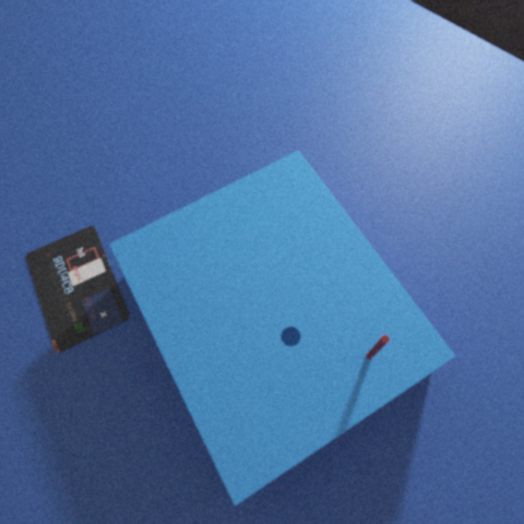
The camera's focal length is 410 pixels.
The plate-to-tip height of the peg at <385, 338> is 2 inches.
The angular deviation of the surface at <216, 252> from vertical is 90°.
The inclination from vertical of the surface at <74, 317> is 90°.
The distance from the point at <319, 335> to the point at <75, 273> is 7 inches.
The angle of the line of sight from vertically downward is 24°.
